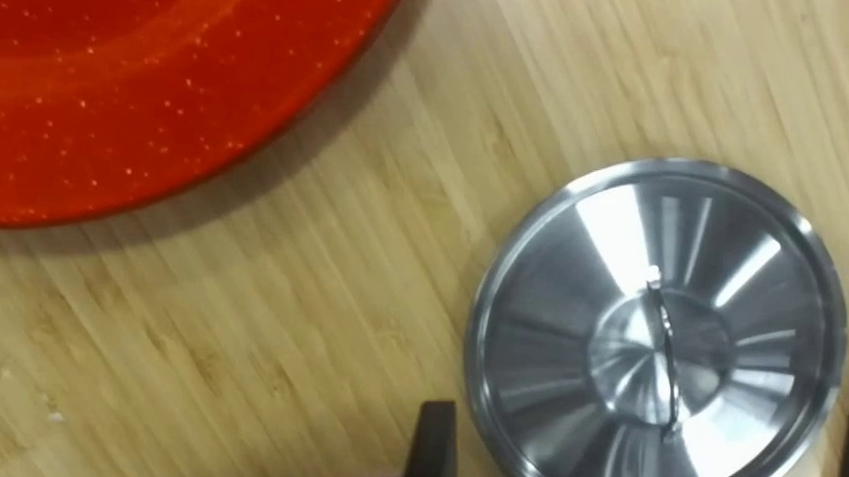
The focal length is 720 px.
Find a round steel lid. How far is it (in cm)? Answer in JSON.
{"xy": [533, 347], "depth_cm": 22.7}
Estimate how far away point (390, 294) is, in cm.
22.6
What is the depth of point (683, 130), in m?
0.218
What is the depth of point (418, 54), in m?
0.209
